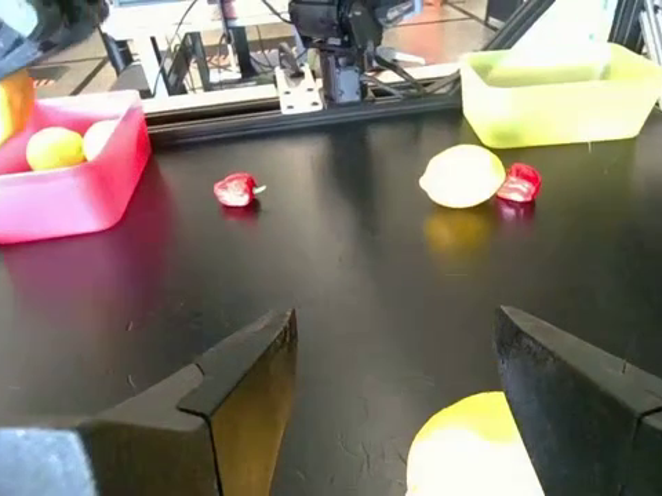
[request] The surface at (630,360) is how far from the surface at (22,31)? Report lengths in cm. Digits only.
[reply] 41
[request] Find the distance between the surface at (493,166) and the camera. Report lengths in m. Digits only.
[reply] 0.36
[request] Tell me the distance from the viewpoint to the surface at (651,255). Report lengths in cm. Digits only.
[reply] 31
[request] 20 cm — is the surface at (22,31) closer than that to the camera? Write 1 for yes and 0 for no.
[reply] 0
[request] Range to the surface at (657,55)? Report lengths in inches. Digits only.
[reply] 20
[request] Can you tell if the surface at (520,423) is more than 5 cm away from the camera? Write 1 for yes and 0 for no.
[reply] 1
